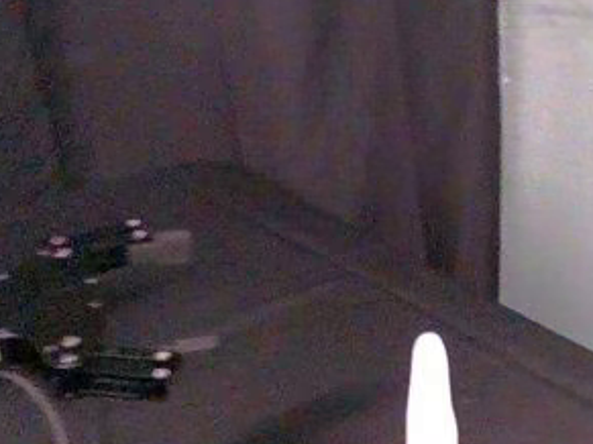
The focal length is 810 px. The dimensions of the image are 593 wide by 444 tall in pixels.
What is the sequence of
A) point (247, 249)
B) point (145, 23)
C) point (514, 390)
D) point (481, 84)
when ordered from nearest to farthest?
point (514, 390)
point (247, 249)
point (145, 23)
point (481, 84)

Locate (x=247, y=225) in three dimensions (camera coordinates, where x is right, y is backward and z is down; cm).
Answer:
(-4.2, -71.6, 0.2)

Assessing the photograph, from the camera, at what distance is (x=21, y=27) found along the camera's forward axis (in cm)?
74.2

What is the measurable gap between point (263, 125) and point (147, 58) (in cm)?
14.2

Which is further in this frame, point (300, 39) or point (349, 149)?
point (349, 149)

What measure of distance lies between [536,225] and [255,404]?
517 mm

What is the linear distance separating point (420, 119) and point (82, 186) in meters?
0.365

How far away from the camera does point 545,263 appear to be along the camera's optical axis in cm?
93.1

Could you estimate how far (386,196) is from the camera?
0.933 metres

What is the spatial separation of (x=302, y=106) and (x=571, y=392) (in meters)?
0.456

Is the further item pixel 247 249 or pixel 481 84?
pixel 481 84

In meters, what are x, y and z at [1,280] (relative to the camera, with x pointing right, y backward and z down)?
(-0.145, -0.413, 0.028)

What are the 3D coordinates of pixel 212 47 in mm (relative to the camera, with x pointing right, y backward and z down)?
(-84, -821, -178)

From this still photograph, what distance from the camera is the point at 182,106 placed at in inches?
32.82

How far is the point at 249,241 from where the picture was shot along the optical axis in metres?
0.691

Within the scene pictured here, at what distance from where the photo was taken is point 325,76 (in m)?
0.851

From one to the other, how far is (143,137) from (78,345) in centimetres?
46.5

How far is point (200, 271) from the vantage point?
658mm

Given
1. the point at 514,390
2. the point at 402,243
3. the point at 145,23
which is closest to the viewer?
the point at 514,390

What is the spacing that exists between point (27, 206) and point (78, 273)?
37.8cm

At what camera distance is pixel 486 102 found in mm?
863

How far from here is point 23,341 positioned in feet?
1.277
